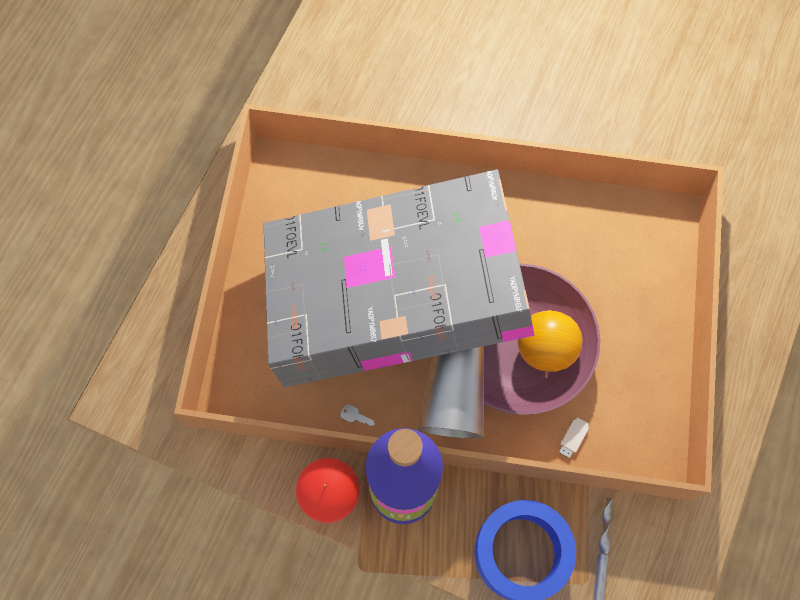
### Less than 0.4 meters from the camera: is that where the bottle near (403, 475) is? Format: JSON
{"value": false}

### Which is the far one, the cup near (454, 395) or point (619, 187)? Format: JSON
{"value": "point (619, 187)"}

### Which sits in front relative to the camera, point (440, 406) or point (241, 28)? Format: JSON
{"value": "point (440, 406)"}

### need distance the plug near (573, 437) to the cup near (454, 395)
Give it in metres. Format: JSON
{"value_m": 0.181}

